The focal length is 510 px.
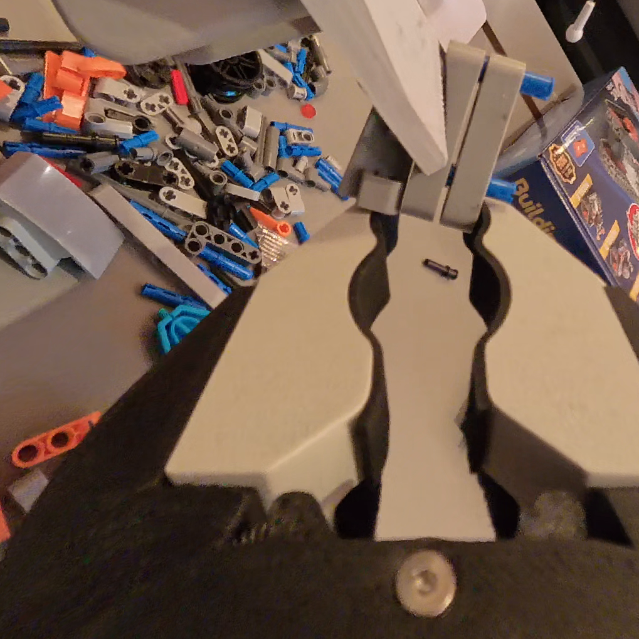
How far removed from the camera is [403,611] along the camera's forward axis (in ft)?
0.172

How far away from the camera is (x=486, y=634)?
0.161ft

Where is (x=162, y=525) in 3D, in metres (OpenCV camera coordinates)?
(-0.016, 0.022, 0.068)

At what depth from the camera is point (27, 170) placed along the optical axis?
18.4cm

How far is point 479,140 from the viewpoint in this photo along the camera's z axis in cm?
10.0

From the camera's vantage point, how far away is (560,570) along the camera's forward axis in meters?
0.051

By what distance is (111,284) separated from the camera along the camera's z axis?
0.208 meters

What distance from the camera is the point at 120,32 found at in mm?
96

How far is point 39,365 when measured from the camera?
0.192m

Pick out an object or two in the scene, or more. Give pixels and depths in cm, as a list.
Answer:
- blue pin (535, 82): 9.3 cm

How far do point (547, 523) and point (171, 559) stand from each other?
0.136ft

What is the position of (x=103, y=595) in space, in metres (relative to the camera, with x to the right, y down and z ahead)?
(-0.020, 0.027, 0.063)
